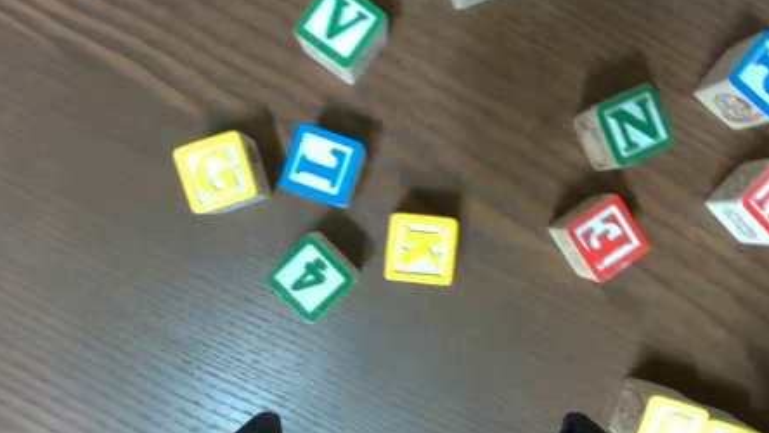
i wonder if the yellow block located at 420,262 is wider than 10mm
Answer yes or no.
Yes
Hey, how wide's the green-lettered block located at 312,279? [mm]
32mm
How far back from the lens is the green-lettered block located at 312,279? [mm]
251mm
I'm wondering how far the yellow block located at 420,262 is from the green-lettered block located at 312,279. [mm]
48mm
